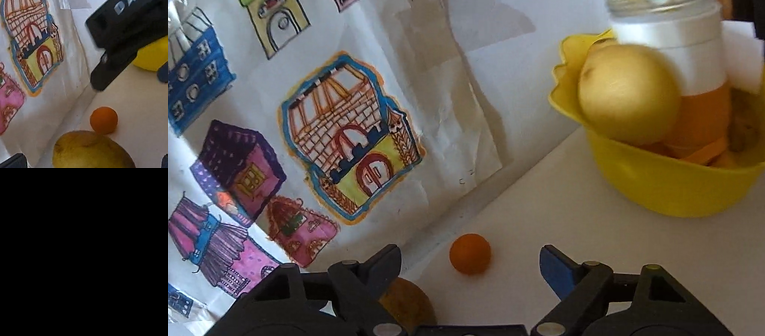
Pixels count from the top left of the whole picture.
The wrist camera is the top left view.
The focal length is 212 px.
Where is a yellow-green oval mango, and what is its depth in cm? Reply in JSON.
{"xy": [92, 160], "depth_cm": 16.5}
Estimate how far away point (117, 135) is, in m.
0.239
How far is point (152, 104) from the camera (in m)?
0.273
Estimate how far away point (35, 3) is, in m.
0.192
